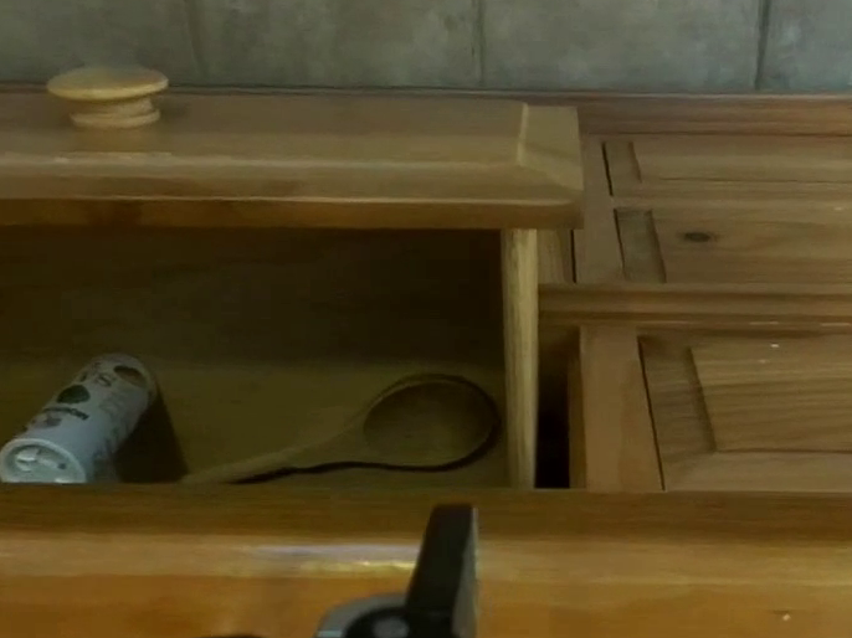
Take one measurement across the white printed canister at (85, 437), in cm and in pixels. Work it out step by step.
Physical size ~ 4.4 cm
Edges: (48, 400), (113, 465)
Size in the image = sqrt((113 - 48)**2 + (465 - 400)**2) = 92 px
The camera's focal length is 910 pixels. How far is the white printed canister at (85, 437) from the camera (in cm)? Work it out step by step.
Depth = focal length * physical size / size in the image = 910 * 4.4 / 92 = 43.5 cm
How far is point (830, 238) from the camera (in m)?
0.639
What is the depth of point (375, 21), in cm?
98.7
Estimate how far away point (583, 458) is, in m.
0.403
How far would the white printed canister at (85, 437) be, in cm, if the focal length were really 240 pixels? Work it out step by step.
Depth = focal length * physical size / size in the image = 240 * 4.4 / 92 = 11.5 cm
